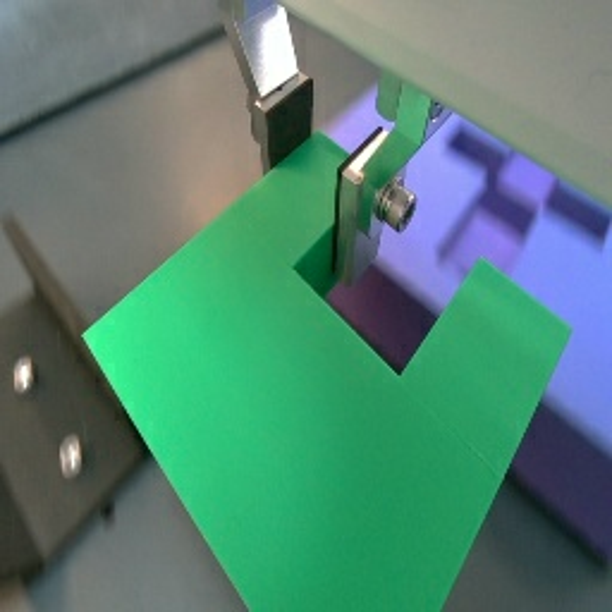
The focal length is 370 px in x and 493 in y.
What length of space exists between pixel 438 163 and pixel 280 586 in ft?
0.72

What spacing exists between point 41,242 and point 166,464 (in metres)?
0.24

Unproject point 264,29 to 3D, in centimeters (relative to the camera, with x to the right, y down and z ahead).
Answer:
(-1.2, -6.8, 12.2)

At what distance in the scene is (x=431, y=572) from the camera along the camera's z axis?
3.12 inches

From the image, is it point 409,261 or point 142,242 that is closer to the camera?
point 409,261

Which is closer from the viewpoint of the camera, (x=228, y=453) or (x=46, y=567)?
(x=228, y=453)

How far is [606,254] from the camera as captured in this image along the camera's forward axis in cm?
20.8

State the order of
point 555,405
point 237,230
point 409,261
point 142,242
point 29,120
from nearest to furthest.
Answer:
point 237,230, point 555,405, point 409,261, point 142,242, point 29,120

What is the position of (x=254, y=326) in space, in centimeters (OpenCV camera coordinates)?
(-1.3, 0.4, 10.6)

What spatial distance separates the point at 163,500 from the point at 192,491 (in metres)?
0.11

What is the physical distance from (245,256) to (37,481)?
147 mm

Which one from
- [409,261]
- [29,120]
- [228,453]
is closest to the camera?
[228,453]

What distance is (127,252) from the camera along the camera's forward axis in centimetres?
26.1

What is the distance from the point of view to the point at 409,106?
10.2 cm

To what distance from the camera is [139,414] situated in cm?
9.4

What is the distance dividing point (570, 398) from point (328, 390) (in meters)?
0.13

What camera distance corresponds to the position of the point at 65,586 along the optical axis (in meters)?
0.16

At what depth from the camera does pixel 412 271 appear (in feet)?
0.63

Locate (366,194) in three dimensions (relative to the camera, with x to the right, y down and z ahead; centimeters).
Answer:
(2.0, -2.5, 11.0)

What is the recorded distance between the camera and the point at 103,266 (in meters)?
0.25

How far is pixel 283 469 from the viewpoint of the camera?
8.9 centimetres

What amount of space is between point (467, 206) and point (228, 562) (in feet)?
0.66

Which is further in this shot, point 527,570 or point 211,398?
point 527,570
